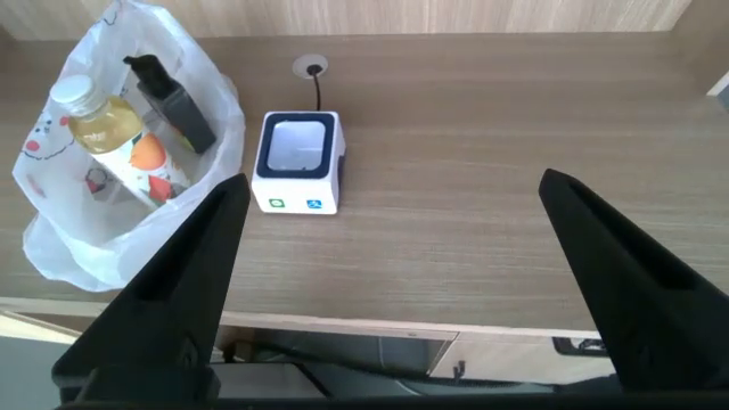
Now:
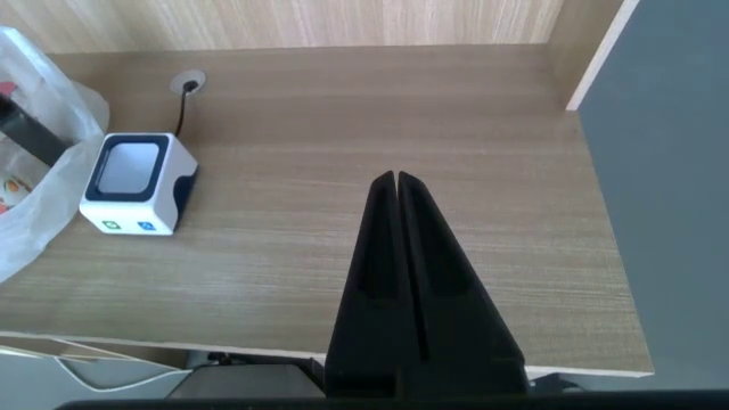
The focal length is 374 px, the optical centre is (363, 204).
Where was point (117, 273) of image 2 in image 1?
[285, 252]
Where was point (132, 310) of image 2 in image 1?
[310, 287]
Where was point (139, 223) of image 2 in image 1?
[308, 201]
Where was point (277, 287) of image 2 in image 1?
[455, 264]
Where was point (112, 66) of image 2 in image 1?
[226, 51]
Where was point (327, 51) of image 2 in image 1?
[447, 38]
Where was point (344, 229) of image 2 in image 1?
[509, 208]
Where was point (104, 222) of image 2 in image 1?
[270, 200]
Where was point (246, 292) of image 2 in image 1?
[424, 269]
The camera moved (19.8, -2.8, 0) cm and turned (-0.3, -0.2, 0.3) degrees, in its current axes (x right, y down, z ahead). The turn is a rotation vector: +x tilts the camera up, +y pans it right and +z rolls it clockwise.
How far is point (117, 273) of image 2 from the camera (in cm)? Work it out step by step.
In image 1: (285, 252)
Lens distortion: small
Without the rotation = (285, 252) rotated by (0.3, 0.2, -0.3) degrees = (287, 250)
Parallax in x = 287 - 117 = 170 px
Pixels from centre = 287 - 363 = -76 px
Depth = (focal length * move right - pixels from centre * move ahead) / parallax = (374 * 19.8 - (-76) * 0) / 170 = (7405.2 - 0) / 170 = 7405.2 / 170 = 43.6 cm
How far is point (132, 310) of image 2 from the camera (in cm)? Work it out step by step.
In image 1: (310, 287)
Lens distortion: small
Without the rotation = (310, 287) rotated by (0.3, 0.2, -0.3) degrees = (312, 285)
Parallax in x = 312 - 132 = 180 px
Pixels from centre = 312 - 363 = -51 px
Depth = (focal length * move right - pixels from centre * move ahead) / parallax = (374 * 19.8 - (-51) * 0) / 180 = (7405.2 - 0) / 180 = 7405.2 / 180 = 41.1 cm
